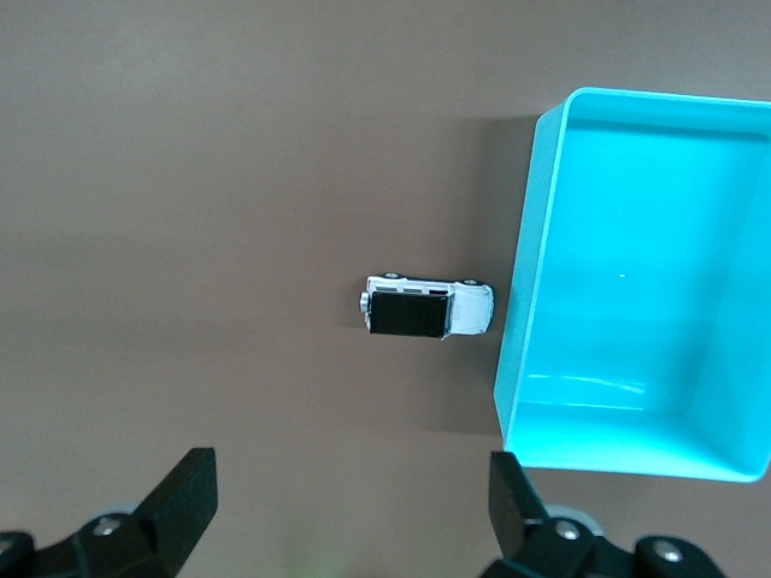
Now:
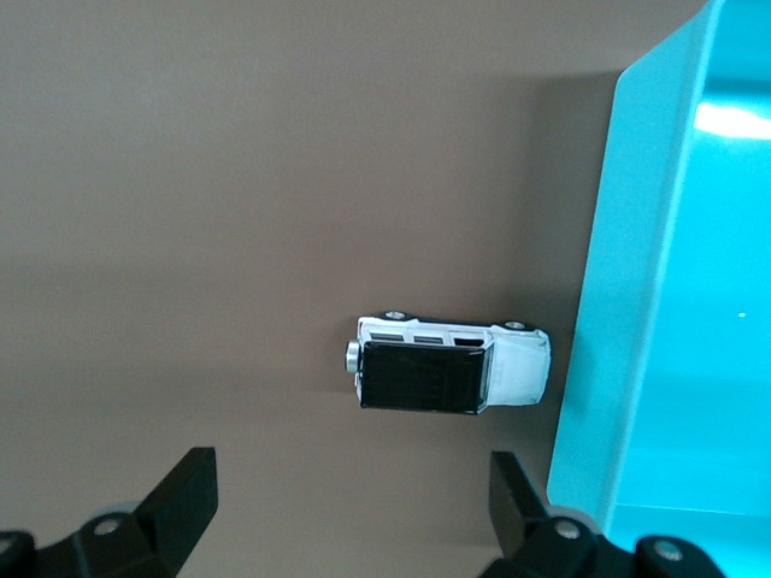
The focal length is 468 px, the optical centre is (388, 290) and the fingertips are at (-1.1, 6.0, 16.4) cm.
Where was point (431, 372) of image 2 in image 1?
[413, 311]
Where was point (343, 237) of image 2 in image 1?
[357, 224]
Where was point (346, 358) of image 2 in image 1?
[360, 303]
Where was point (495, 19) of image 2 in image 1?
[457, 81]
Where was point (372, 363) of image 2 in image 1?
[377, 305]
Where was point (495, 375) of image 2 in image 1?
[456, 313]
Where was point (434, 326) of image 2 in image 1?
[416, 282]
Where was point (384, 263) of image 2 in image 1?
[384, 240]
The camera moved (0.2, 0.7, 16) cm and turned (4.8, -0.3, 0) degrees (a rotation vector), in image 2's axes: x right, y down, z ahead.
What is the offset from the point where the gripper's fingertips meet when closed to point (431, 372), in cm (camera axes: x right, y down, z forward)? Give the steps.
Same point in image 1: (413, 311)
Lens distortion: small, but the shift is too small to rely on once the turn is undone
Depth by eye: about 27.2 cm
Right of the camera = (x - centre x) * depth / focal length = (431 - 388) * 27.2 / 468 = 2.5 cm
Down from the camera = (y - centre y) * depth / focal length = (372 - 290) * 27.2 / 468 = 4.8 cm
From the fingertips = (right, down, depth) - fingertips = (2.5, 4.8, 27.2) - (-1.1, 6.0, 16.4) = (3.6, -1.2, 10.8) cm
Would the fingertips close on that exact spot? no
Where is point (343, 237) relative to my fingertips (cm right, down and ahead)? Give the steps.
Same point in image 1: (357, 224)
Lens distortion: small, but the shift is too small to rely on once the turn is undone
Depth by eye: about 30.3 cm
Right of the camera = (x - centre x) * depth / focal length = (343 - 388) * 30.3 / 468 = -2.9 cm
Down from the camera = (y - centre y) * depth / focal length = (237 - 290) * 30.3 / 468 = -3.4 cm
From the fingertips = (right, down, depth) - fingertips = (-2.9, -3.4, 30.3) - (-1.1, 6.0, 16.4) = (-1.8, -9.4, 13.9) cm
Would the fingertips close on that exact spot? no
